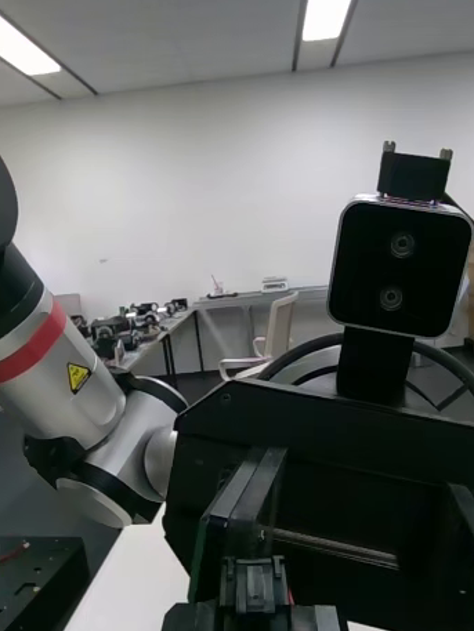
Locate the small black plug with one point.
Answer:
(254, 605)

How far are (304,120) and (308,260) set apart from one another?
3.937 feet

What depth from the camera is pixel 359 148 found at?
4.785 metres

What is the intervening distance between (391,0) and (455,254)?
13.861ft

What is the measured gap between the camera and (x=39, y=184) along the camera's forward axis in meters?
5.175

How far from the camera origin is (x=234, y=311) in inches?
196.47

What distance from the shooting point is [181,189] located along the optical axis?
5.013 meters

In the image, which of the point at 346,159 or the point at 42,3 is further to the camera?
the point at 346,159

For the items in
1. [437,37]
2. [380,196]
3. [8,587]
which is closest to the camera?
[380,196]

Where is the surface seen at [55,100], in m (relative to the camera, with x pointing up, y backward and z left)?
(1.931, -5.099, 1.623)

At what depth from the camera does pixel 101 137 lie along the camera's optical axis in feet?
16.621

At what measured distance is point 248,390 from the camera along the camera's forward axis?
166 millimetres

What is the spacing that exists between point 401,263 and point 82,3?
3952 mm

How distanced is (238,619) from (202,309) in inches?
194.52

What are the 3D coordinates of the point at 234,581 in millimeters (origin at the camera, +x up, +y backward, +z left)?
(-47, -92, 1)

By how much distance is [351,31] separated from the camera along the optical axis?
13.600ft

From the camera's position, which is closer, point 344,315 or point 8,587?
point 344,315

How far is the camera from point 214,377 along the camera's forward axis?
192.66 inches
